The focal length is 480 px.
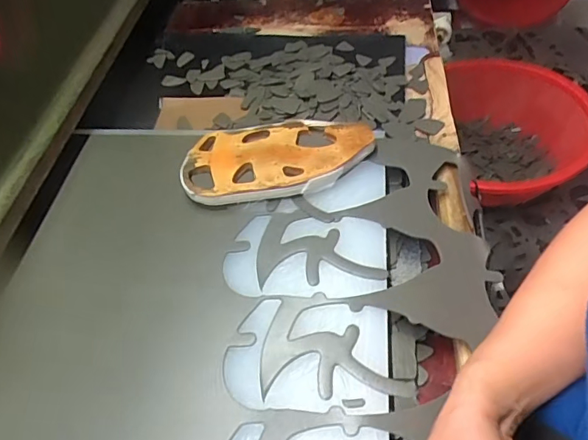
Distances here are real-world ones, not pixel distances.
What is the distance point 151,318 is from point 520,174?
840 millimetres

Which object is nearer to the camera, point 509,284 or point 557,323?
point 557,323

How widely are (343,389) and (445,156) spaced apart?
12.19 inches

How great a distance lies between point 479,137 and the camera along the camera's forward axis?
107.1 cm

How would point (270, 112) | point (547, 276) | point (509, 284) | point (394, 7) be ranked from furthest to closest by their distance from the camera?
point (509, 284)
point (394, 7)
point (270, 112)
point (547, 276)

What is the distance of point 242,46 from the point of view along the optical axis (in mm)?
764

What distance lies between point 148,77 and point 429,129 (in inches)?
16.42

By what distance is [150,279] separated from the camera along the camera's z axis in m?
0.463

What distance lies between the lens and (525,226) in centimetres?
92.9

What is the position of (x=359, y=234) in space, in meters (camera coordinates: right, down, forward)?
(0.066, 0.015, 0.482)

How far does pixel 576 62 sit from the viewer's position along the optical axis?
124.9 cm

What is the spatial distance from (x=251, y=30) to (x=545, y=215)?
67.7 centimetres

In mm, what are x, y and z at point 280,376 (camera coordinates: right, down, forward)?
(-11, 130, 393)

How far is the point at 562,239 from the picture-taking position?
0.361m

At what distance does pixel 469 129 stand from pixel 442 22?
33.4cm

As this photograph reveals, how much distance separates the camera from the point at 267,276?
0.458 metres

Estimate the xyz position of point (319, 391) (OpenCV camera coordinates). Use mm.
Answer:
(21, 139, 383)

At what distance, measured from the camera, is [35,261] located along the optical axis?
1.528 ft

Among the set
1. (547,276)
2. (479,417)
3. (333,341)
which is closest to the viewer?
(479,417)

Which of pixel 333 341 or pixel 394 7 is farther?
pixel 394 7

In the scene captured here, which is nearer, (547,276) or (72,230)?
(547,276)

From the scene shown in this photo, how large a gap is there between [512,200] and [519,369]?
645mm

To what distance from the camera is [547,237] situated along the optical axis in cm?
93.4
